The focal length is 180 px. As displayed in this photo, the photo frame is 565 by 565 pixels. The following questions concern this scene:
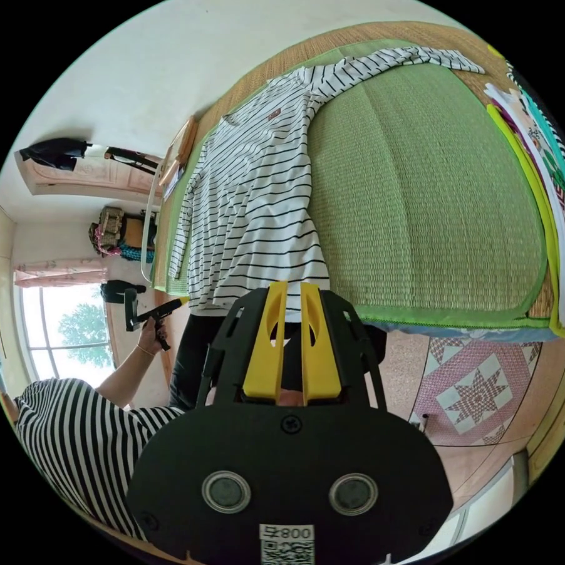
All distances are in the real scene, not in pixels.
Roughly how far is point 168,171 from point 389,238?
1.773 metres

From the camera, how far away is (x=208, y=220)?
687mm

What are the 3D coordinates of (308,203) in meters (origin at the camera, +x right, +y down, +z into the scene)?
(0.062, -0.194, 0.405)

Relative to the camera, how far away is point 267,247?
1.520 ft

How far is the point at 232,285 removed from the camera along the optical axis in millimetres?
519

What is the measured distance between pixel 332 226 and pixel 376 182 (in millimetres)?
136

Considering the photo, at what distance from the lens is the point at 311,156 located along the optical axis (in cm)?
40.8

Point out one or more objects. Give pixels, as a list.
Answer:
- sleeve (395, 61)
- patterned rug (478, 385)

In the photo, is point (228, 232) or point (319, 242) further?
point (228, 232)

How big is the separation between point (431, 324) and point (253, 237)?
47.5 cm

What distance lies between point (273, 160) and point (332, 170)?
20.4 cm

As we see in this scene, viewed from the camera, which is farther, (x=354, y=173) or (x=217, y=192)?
(x=217, y=192)

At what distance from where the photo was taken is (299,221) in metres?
0.398

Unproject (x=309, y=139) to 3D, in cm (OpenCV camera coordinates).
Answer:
(7.2, -41.6, 41.2)

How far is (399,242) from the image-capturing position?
0.893ft

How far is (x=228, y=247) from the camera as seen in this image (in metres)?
0.558

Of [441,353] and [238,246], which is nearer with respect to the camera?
[238,246]

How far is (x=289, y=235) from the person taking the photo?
0.418 meters
